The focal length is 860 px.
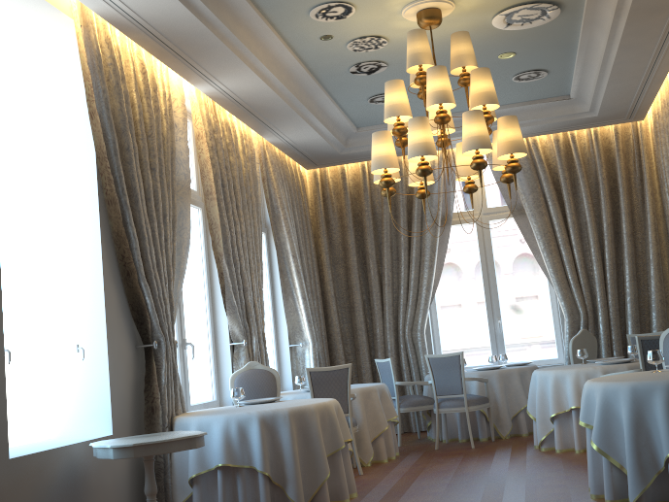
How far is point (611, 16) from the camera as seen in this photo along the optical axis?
27.2 ft

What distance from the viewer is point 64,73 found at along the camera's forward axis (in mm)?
7085

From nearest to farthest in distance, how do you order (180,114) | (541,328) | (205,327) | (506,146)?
(506,146)
(180,114)
(205,327)
(541,328)

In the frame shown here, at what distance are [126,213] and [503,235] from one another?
13408 mm

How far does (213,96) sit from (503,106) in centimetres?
436

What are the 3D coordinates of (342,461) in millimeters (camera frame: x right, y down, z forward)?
(64, 1741, 7158)

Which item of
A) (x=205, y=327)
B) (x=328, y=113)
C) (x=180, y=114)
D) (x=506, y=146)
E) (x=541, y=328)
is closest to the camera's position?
(x=506, y=146)

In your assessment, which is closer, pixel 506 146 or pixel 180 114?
pixel 506 146

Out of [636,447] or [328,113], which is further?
[328,113]

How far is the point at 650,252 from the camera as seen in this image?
11955mm

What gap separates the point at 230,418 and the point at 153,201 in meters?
2.09

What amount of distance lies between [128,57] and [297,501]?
406 cm

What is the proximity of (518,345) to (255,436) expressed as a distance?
1309 cm

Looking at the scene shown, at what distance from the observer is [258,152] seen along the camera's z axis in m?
11.0

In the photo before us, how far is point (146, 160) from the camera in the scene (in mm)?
7488

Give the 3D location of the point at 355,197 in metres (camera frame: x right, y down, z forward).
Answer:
(0.33, -0.82, 13.21)

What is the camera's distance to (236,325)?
9.44m

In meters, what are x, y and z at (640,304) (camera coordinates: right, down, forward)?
(4.30, 0.75, 12.15)

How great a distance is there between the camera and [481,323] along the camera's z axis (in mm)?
19190

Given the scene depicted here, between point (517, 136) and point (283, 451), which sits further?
point (517, 136)

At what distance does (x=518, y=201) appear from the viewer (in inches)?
498

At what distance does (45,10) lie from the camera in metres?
6.62

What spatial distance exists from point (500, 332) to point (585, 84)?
12.6 ft
